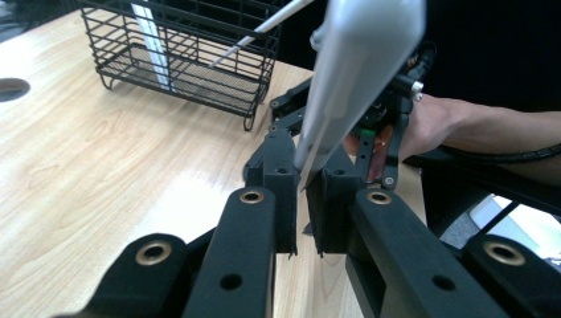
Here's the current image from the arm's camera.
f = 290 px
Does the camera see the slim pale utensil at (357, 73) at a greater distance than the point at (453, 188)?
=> No
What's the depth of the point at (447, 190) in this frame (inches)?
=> It's 17 in away.
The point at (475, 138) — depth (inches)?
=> Roughly 13 in from the viewpoint.
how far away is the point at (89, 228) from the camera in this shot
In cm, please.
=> Maybe 25 cm.
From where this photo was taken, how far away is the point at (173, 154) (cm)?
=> 32 cm, roughly.
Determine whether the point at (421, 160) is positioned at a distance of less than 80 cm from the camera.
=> Yes
